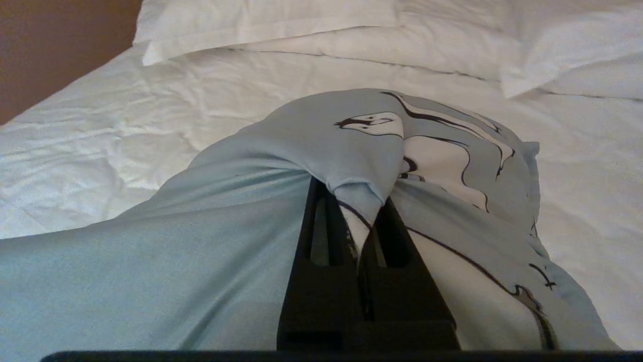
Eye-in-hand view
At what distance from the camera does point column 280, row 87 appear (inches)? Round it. Somewhere near 37 inches.
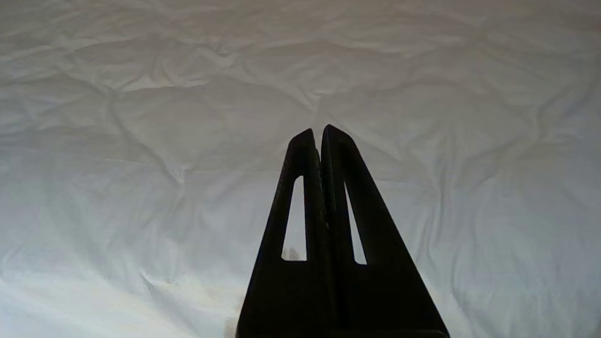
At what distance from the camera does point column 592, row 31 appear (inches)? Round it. Somewhere near 29 inches.
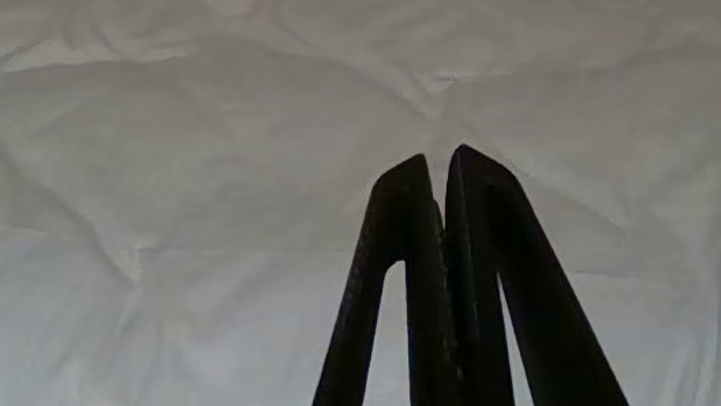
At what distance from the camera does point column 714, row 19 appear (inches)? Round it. Somewhere near 25 inches.
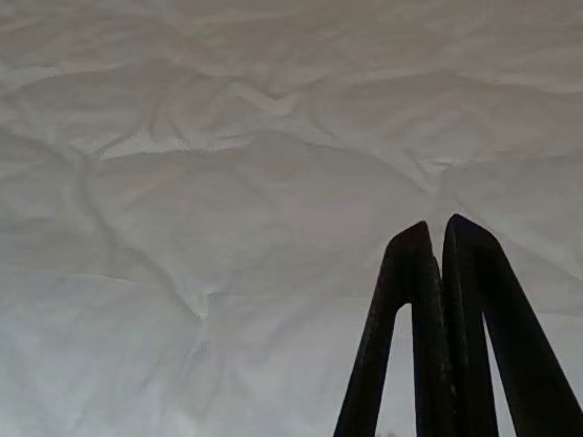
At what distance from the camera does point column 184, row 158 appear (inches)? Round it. Somewhere near 25 inches.
